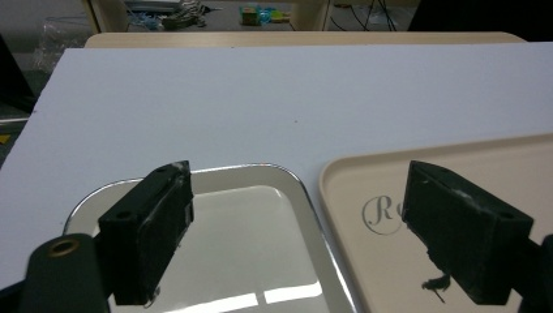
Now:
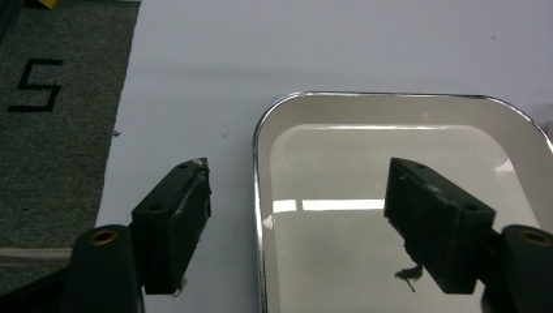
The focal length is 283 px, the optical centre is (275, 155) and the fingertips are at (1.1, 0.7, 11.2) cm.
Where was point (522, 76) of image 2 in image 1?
[311, 145]
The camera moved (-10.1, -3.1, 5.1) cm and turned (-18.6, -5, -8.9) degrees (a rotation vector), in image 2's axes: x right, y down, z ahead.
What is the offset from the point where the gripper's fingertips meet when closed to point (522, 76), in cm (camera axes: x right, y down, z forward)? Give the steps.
Match in image 1: (311, 145)
Lens distortion: small
With the camera's turn undone = (311, 145) rotated by (18.6, 5, 8.9) degrees = (349, 56)
Shift in x = 349 - 522 = -173 px
Pixels from centre = 349 - 275 = 74 px
Depth = (focal length * move right - pixels from centre * move ahead) / shift = (283 * (-10.1) - 74 * 5.1) / (-173) = (-2858.3 - 377.4) / (-173) = -3235.7 / (-173) = 18.7 cm
Right of the camera ~ 16.5 cm
Down from the camera ~ -5.3 cm
From the fingertips = (right, down, depth) - fingertips = (16.5, -5.3, 18.7) - (1.1, 0.7, 11.2) = (15.4, -6.0, 7.5) cm
Is that point where the fingertips would close? no
